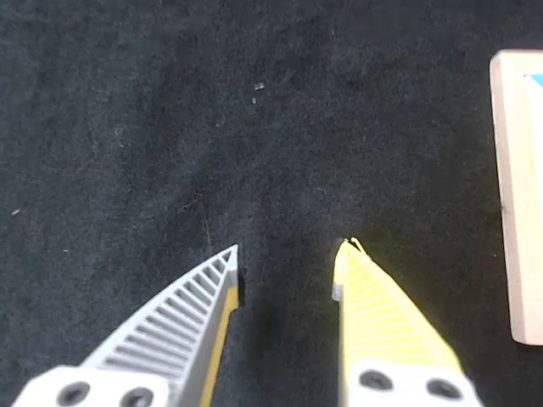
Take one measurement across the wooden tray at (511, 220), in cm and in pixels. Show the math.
Physical span ≈ 12.1 cm
Edges: (516, 50), (516, 341)
Apparent span = 341 − 50 = 291 px
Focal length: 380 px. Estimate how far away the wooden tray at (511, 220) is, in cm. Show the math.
Distance from the camera = focal length × physical span ÷ apparent span = 380 × 12.1 ÷ 291 = 15.8 cm
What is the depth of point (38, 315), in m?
0.148
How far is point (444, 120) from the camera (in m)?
0.161
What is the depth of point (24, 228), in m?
0.152
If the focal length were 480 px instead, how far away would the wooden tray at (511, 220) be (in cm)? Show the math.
Distance from the camera = focal length × physical span ÷ apparent span = 480 × 12.1 ÷ 291 = 20.0 cm
